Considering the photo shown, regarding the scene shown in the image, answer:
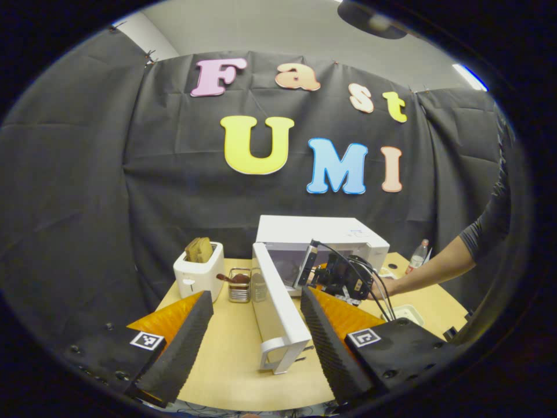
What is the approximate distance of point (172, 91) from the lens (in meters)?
0.637

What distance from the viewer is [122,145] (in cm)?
59.8

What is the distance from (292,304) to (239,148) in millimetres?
755

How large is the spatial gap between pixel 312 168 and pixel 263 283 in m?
0.710

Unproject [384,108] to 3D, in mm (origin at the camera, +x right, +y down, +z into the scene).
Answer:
(712, -728, 886)

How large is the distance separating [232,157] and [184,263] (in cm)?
56.7

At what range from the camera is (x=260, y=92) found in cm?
75.9

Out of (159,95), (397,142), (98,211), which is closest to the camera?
(98,211)

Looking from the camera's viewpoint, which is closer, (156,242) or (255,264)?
(255,264)

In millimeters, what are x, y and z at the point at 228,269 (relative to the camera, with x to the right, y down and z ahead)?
(-219, 309, 766)

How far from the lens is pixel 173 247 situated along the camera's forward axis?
0.830m

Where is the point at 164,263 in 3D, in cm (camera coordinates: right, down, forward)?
(-62.1, 34.2, 84.1)

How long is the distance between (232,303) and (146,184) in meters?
0.727

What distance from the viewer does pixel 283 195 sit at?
0.915 meters

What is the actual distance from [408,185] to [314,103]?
825 millimetres

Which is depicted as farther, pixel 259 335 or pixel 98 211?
pixel 98 211

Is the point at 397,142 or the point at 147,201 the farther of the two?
the point at 397,142

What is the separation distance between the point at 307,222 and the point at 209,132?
0.636 metres

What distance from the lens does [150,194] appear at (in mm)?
742

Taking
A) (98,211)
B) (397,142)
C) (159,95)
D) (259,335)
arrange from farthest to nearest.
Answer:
(397,142)
(159,95)
(98,211)
(259,335)

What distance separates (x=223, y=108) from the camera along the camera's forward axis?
74.1 centimetres

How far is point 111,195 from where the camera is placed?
22.53 inches

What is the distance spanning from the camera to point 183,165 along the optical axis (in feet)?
2.476
